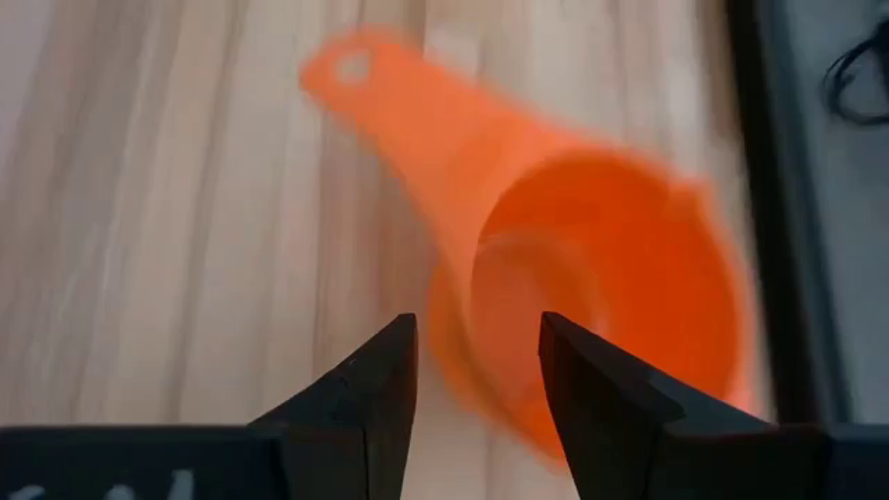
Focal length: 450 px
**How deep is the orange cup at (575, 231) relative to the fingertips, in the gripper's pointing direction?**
0.051 m

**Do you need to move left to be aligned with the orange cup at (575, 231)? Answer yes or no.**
no

